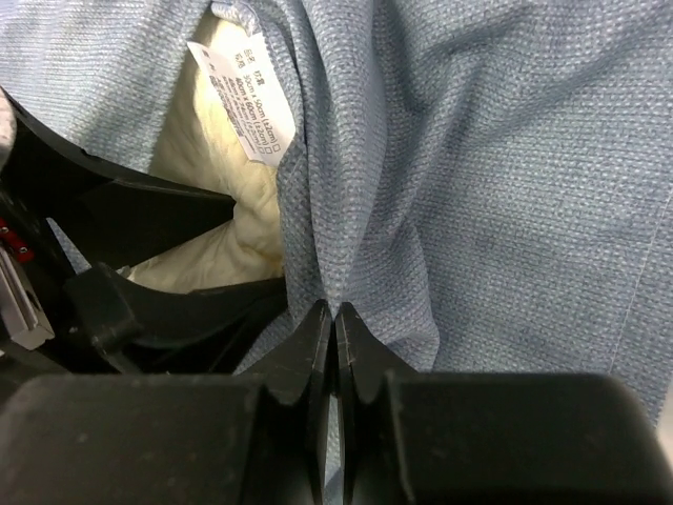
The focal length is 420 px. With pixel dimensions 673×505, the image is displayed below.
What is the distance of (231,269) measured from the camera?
0.19 meters

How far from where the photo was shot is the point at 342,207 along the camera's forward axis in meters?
0.15

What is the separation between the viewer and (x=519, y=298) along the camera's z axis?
17.4 centimetres

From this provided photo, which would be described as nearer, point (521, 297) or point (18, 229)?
point (18, 229)

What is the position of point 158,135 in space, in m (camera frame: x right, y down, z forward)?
(-0.084, -0.056, 0.199)

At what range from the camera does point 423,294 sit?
0.17 meters

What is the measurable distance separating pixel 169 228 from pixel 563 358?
17.9cm

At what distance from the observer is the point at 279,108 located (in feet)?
0.52

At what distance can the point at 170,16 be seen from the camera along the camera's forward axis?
182mm

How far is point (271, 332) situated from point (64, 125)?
0.15 metres

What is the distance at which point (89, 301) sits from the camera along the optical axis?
10.4 cm

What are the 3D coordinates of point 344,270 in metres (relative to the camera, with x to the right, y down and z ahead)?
(0.004, 0.007, 0.144)

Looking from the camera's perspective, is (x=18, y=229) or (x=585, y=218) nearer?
(x=18, y=229)

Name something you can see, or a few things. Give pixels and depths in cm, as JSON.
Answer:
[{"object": "pillow", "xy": [226, 247], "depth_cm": 19.7}, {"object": "pillowcase", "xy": [485, 159], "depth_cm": 17.9}]

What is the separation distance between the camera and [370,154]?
0.15m

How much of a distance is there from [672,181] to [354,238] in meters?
0.12

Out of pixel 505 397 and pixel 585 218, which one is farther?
pixel 585 218
